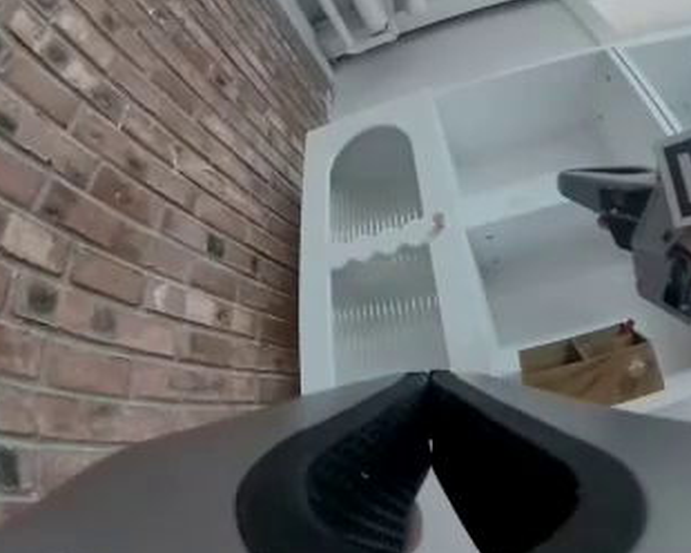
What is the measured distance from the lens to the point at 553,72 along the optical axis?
1.716ft

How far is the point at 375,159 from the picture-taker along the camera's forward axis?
27.34 inches

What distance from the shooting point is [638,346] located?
1.160 feet

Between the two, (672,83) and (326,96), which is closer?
(672,83)

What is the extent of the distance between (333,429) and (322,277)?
1.660 ft

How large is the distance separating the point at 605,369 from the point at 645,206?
29.2 centimetres

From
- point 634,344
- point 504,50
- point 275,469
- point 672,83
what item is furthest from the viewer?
point 504,50

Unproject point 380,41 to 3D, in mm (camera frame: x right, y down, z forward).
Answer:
(93, -871, 1061)

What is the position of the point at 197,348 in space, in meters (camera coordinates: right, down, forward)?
(-0.232, 0.115, 0.533)

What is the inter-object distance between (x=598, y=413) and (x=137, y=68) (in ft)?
2.258

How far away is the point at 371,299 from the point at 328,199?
0.799ft

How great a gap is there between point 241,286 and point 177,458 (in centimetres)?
60.1

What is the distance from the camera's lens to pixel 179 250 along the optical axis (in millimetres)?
537

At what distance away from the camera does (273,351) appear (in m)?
0.692

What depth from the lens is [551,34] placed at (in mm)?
892

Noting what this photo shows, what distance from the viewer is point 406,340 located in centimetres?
72.5

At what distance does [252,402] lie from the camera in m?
0.609

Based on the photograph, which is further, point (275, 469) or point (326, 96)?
point (326, 96)

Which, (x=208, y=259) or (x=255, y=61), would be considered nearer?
(x=208, y=259)

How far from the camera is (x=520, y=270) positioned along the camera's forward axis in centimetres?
64.2

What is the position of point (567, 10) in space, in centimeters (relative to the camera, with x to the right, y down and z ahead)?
(85.4, -107.0, 88.4)

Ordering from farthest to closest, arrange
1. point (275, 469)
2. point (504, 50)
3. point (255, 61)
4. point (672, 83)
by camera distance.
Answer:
point (504, 50) → point (255, 61) → point (672, 83) → point (275, 469)

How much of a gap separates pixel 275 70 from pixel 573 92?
820 millimetres
